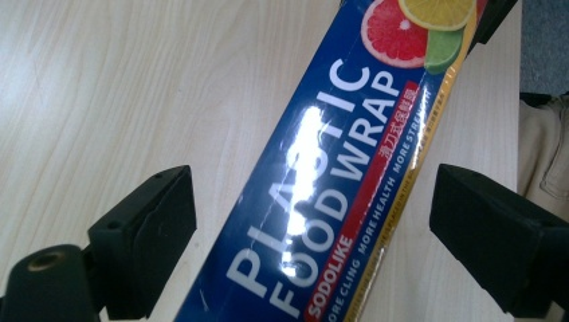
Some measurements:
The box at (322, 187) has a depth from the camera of 0.096 m.
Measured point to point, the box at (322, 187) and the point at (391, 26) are 0.064 m apart.
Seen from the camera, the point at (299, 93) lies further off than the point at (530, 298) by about 0.040 m.
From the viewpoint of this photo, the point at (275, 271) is 0.092 m away.
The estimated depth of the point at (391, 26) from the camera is 0.106 m.
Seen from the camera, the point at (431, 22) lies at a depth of 0.105 m.
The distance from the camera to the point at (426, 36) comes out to 0.104 m.
